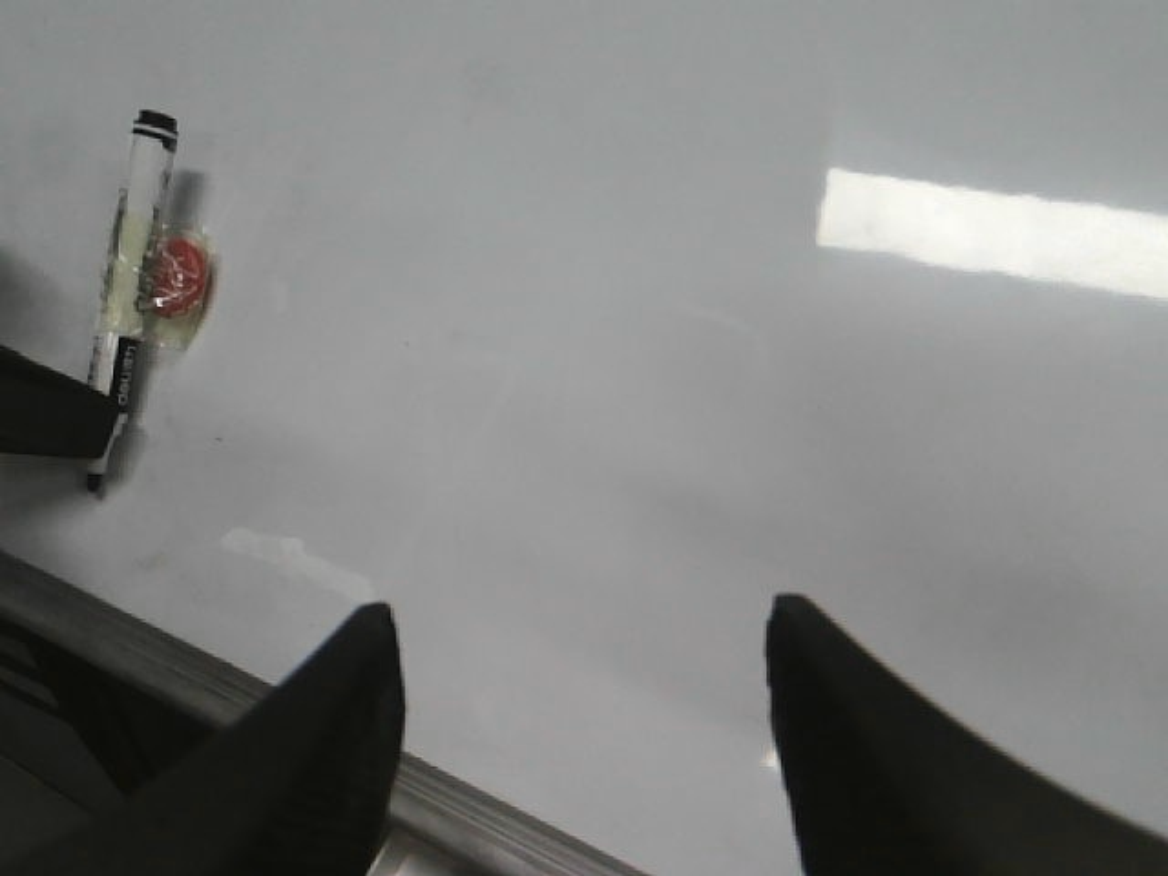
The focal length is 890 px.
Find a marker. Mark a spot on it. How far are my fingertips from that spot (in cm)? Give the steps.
Where the fingertips would meet: at (596, 661), depth ≈ 11.7 cm
Marker: at (156, 132), depth ≈ 32.1 cm
Ahead = object depth − fingertip depth = 32.1 − 11.7 = 20.4 cm
Right of the fingertips ≈ -15.6 cm
Down from the fingertips ≈ -13.4 cm
Straight-line distance = √(ahead² + right² + down²) = √(20.4² + (-15.6)² + (-13.4)²) = 29.0 cm
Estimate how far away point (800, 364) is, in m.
0.28
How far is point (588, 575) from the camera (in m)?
0.28
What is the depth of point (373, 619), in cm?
10.6
